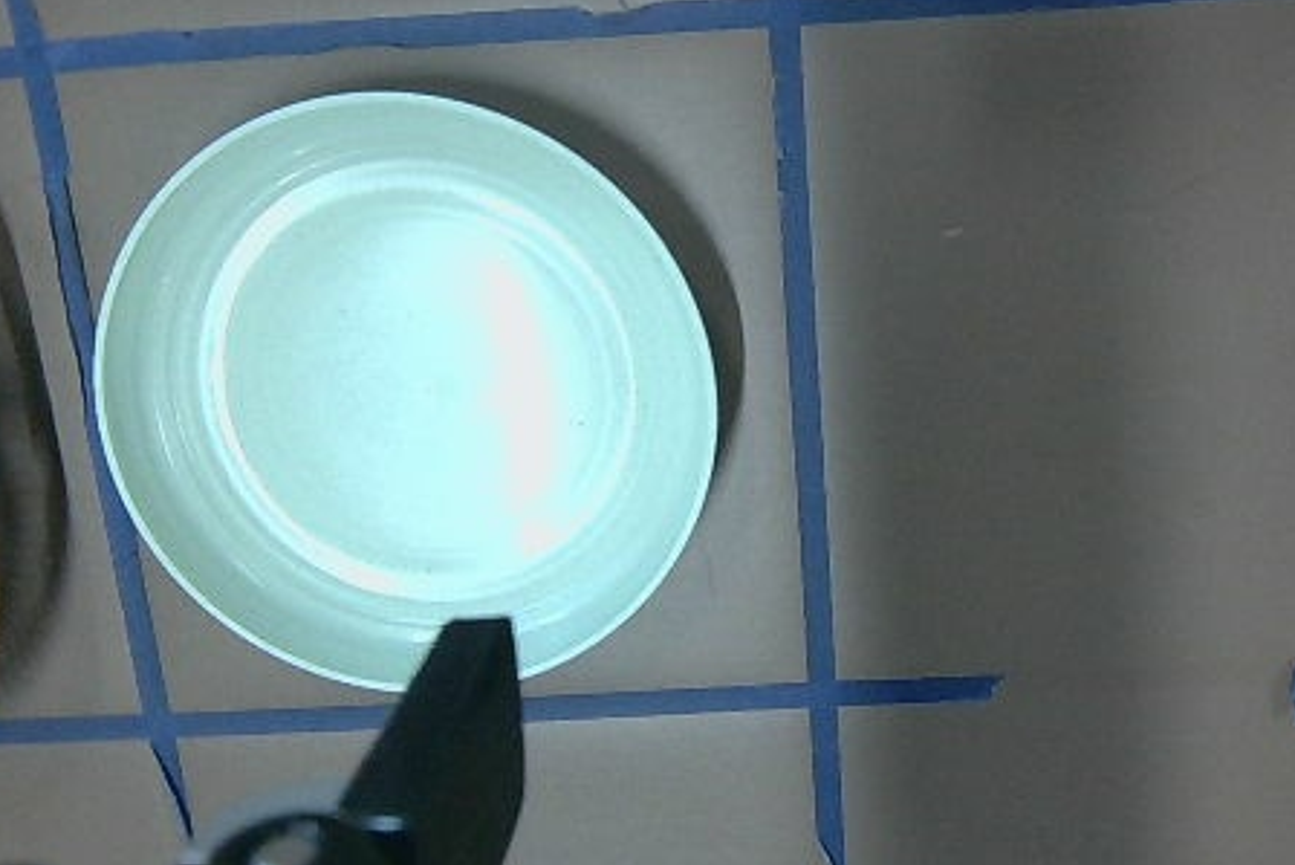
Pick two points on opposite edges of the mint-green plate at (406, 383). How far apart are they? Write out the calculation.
Actual size ≈ 19.6 cm
Edge pixels: (100, 419), (709, 354)
Apparent size = sqrt((709 - 100)^2 + (419 - 354)^2) = 612 px
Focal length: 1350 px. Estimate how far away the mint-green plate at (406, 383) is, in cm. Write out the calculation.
Distance from the camera = focal length * actual size / apparent size = 1350 * 19.6 / 612 = 43.2 cm
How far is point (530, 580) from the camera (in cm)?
46.1
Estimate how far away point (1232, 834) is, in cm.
49.4
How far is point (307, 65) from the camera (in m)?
0.427
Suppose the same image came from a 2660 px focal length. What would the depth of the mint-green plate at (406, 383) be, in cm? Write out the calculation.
Distance from the camera = focal length * actual size / apparent size = 2660 * 19.6 / 612 = 85.2 cm
